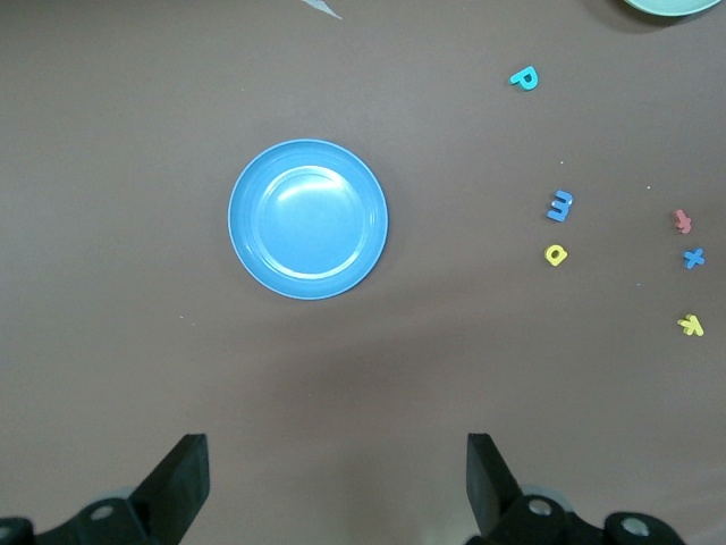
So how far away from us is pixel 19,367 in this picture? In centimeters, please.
59.0 cm
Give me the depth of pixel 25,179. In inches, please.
21.6 in
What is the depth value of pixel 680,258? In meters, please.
0.590 m
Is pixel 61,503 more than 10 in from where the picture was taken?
Yes
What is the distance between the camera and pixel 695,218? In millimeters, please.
581 mm
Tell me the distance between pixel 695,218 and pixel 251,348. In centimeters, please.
62.0 cm
